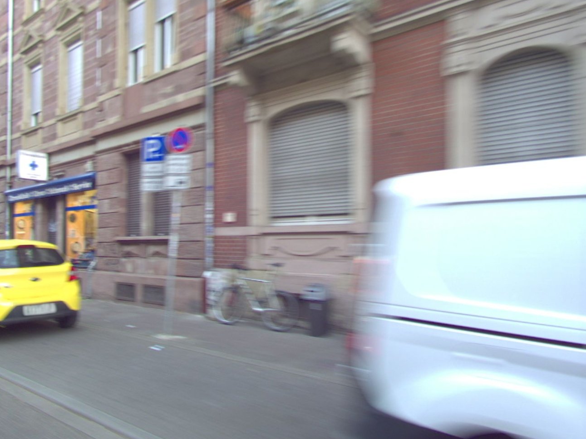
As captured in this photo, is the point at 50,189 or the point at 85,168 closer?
the point at 85,168

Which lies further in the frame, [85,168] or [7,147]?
[7,147]

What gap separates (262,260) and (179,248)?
2101mm

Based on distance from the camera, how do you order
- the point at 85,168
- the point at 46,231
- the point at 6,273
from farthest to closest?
the point at 46,231 → the point at 85,168 → the point at 6,273

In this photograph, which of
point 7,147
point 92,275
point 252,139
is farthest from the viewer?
point 7,147

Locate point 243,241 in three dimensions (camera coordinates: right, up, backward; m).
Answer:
(-0.90, -0.39, -8.23)

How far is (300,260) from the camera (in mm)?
7440

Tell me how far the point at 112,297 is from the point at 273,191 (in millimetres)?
5047

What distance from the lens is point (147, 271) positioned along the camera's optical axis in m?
9.68

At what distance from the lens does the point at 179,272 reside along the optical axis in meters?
9.03

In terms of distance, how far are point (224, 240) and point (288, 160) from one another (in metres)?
1.90

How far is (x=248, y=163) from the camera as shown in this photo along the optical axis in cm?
821

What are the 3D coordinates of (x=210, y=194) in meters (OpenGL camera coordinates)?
(-1.60, 0.48, -8.74)

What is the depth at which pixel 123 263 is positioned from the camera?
33.6 ft

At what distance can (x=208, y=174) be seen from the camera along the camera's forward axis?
876 centimetres

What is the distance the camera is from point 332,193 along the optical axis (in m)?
7.43

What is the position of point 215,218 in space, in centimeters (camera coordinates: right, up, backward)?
(-150, 1, -874)

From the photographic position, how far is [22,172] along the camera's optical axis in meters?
12.3

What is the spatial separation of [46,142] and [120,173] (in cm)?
434

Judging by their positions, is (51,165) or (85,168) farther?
(51,165)

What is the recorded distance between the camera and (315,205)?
761 centimetres

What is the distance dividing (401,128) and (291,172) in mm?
2091

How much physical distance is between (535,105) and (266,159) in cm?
415
